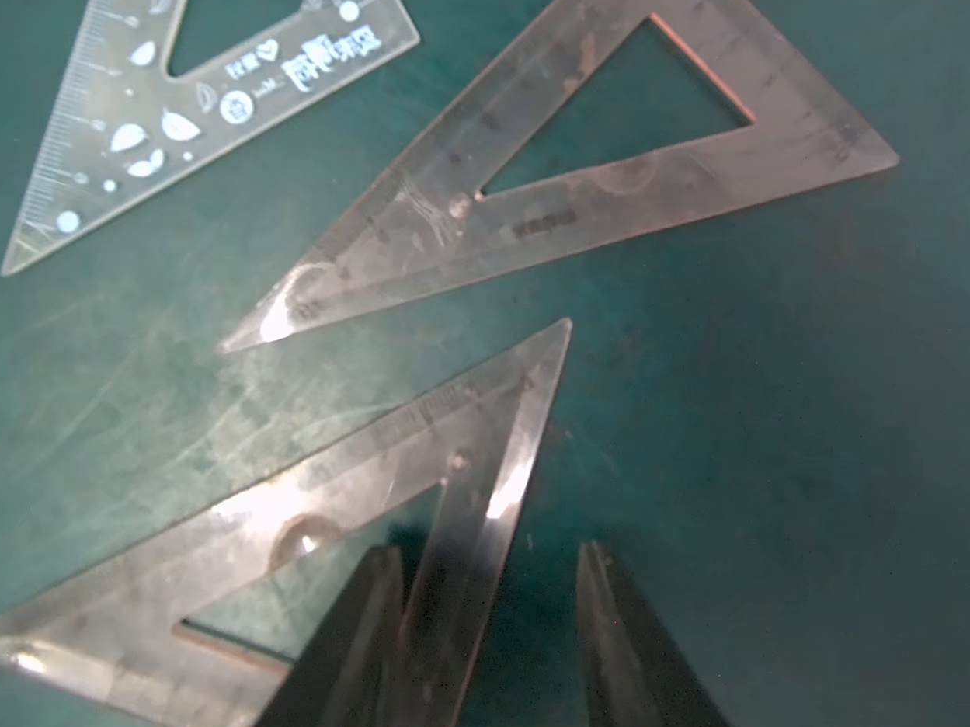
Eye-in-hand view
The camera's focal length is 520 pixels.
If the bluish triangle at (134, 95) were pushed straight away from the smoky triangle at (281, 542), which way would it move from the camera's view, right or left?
left
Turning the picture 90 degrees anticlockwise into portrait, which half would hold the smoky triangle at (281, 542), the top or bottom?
bottom
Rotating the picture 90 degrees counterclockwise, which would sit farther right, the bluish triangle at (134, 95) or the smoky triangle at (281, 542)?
the smoky triangle
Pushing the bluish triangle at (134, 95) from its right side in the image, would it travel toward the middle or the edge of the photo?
the edge
